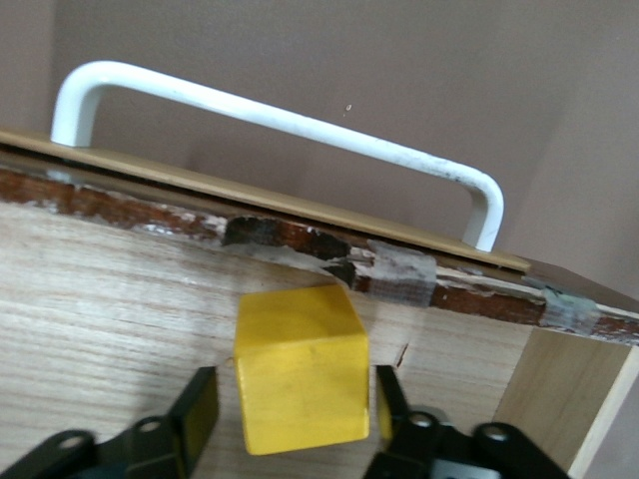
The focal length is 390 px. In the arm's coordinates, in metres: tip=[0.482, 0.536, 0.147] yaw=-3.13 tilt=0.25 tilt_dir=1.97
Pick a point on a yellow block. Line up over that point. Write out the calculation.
Yellow block: pixel (301, 338)
Going straight down, the gripper lands at: (296, 381)
Offset right in the image ≈ 0.002 m
Offset up in the image ≈ 0.034 m
Image right, in the arm's axes = (cos(yaw), sin(yaw)) = (cos(-3.13), sin(-3.13)) = (-1.000, -0.012)
Image up, in the arm's axes = (-sin(yaw), cos(yaw)) = (0.012, -1.000)
Move = offset right × image right + offset up × image up = 0.002 × (-1.000, -0.012) + 0.034 × (0.012, -1.000) = (-0.002, -0.034) m
Target = tip + move = (0.482, 0.536) + (-0.002, -0.034) = (0.480, 0.502) m
Distance to move = √((-0.002)² + (-0.034)²) = 0.034 m
Lined up to begin with (within 0.02 m)? 0.034 ≥ 0.02, so no
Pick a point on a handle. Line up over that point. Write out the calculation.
Handle: pixel (83, 89)
Going straight down, the gripper lands at: (296, 381)
Offset right in the image ≈ -0.063 m
Offset up in the image ≈ 0.117 m
Image right, in the arm's axes = (cos(yaw), sin(yaw)) = (cos(-3.13), sin(-3.13)) = (-1.000, -0.012)
Image up, in the arm's axes = (-sin(yaw), cos(yaw)) = (0.012, -1.000)
Move = offset right × image right + offset up × image up = -0.063 × (-1.000, -0.012) + 0.117 × (0.012, -1.000) = (0.064, -0.116) m
Target = tip + move = (0.482, 0.536) + (0.064, -0.116) = (0.546, 0.420) m
Distance to move = √(0.064² + (-0.116)²) = 0.132 m
Lined up to begin with (within 0.02 m)? 0.132 ≥ 0.02, so no
